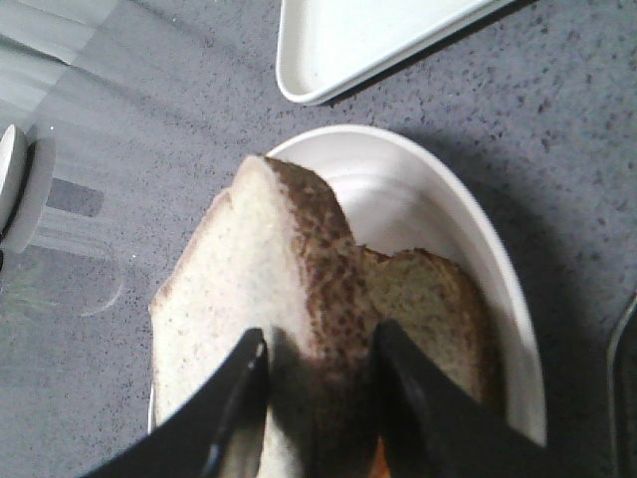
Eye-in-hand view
Prompt: Identify whether the bread slice at 271,259 is left or right of the gripper in the image.
Response: left

Prompt: Say the depth of the bread slice at 271,259.
Response: ~11.1 cm

Prompt: What is the vertical displacement of the bread slice at 271,259 from the gripper axis in the end effector's frame?
Response: 2.5 cm up

